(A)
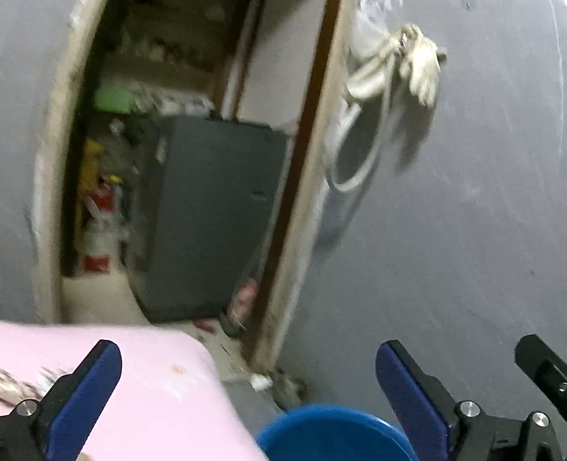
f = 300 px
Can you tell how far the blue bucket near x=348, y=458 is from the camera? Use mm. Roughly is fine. 416
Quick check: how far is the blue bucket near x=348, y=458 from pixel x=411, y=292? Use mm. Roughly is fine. 456
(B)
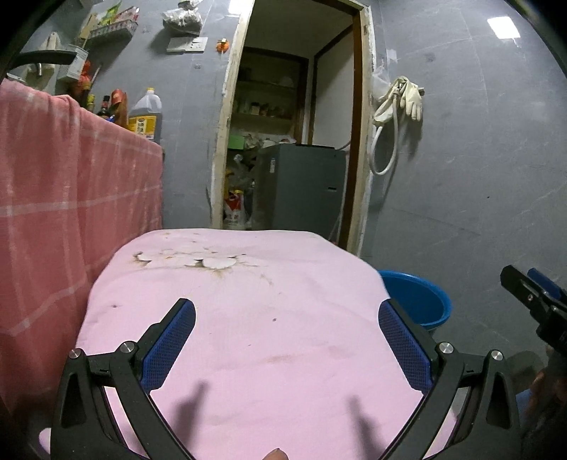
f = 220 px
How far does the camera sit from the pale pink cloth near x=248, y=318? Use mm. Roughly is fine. 205
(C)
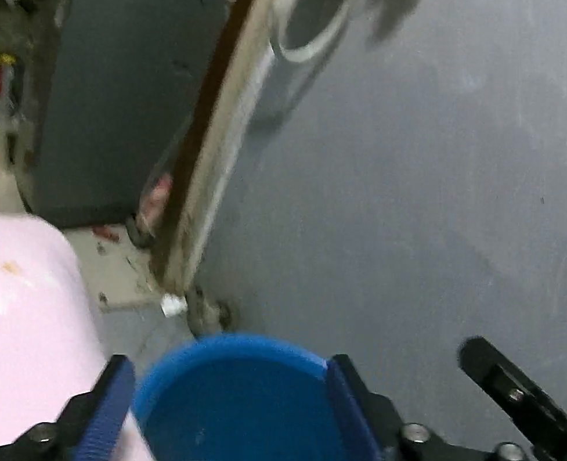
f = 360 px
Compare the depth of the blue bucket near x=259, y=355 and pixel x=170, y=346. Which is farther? pixel x=170, y=346
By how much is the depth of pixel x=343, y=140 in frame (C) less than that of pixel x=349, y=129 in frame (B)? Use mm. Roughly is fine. 635
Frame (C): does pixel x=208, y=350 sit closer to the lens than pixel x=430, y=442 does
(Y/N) N.
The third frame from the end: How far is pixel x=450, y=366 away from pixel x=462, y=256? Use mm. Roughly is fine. 266
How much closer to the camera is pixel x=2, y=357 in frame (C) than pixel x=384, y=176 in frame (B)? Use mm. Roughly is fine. 919
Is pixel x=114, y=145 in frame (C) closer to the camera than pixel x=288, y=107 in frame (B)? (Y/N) Y.
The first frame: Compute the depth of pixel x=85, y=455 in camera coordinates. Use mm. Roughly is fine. 155
